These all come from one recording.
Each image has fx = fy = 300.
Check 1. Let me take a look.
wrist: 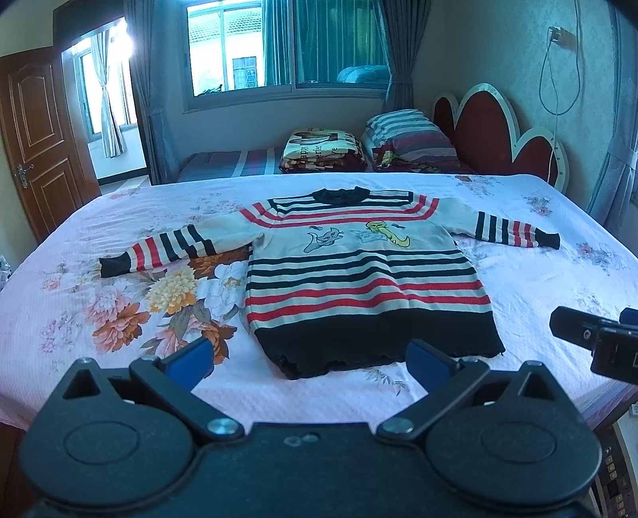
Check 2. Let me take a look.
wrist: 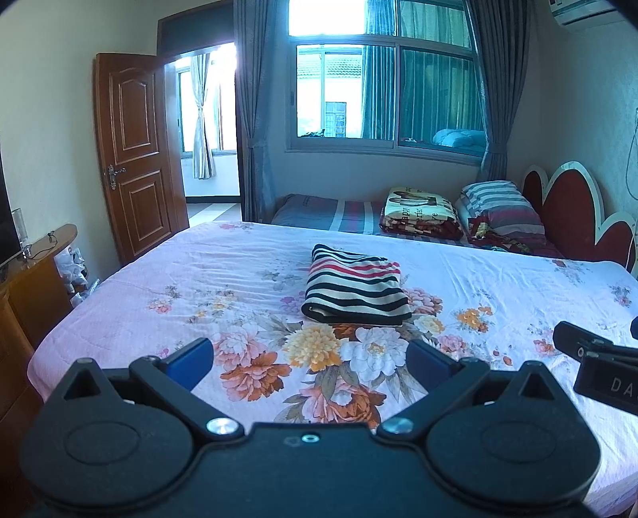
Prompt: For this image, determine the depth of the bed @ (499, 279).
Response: 2.4 feet

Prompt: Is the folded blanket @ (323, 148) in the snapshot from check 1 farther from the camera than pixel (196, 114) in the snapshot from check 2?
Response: no

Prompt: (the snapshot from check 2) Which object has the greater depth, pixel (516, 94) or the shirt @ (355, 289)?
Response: pixel (516, 94)

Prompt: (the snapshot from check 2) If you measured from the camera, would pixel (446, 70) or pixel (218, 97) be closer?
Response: pixel (446, 70)

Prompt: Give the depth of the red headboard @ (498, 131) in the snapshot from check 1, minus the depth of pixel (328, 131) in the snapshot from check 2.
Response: -3.4 feet

